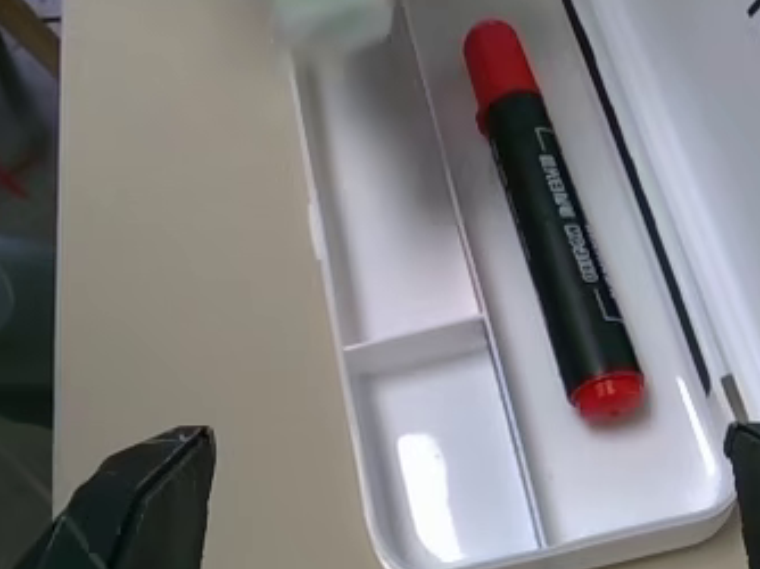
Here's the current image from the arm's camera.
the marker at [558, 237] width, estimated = 1.6 cm
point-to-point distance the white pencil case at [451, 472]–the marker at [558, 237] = 6.4 cm
